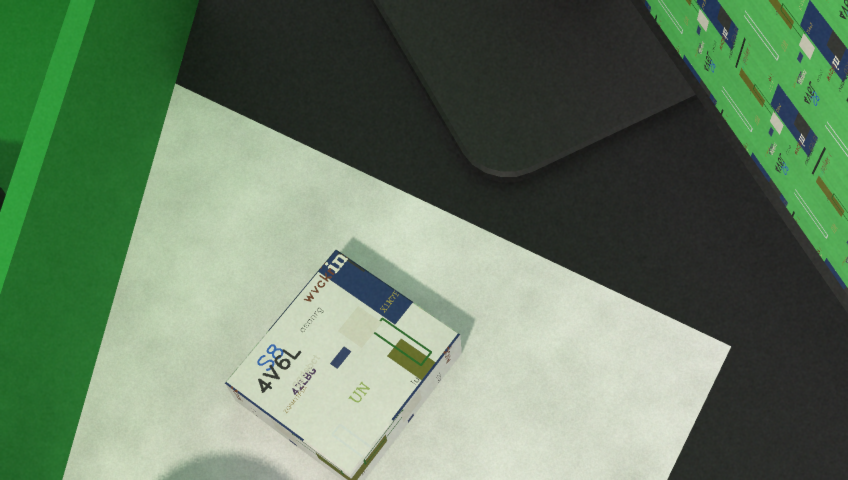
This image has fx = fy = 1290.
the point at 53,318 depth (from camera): 56.4 cm.
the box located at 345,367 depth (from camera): 58.4 cm.
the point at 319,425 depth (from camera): 57.3 cm.
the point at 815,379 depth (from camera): 60.0 cm.
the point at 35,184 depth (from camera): 52.7 cm.
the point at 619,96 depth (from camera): 65.7 cm.
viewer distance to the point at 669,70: 66.2 cm.
